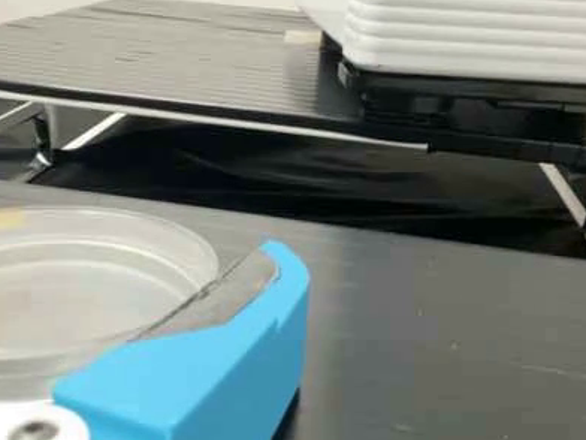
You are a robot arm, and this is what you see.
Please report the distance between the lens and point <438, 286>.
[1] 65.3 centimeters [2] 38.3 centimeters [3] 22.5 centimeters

[3]

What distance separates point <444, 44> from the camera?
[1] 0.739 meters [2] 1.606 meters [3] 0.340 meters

[3]

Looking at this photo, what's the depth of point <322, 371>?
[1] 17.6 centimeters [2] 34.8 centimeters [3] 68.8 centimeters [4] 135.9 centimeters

[1]

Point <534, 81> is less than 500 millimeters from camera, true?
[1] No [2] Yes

[2]

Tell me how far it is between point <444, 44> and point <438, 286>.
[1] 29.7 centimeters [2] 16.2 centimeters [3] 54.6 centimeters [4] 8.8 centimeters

[2]

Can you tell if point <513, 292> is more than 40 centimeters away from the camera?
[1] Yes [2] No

[2]

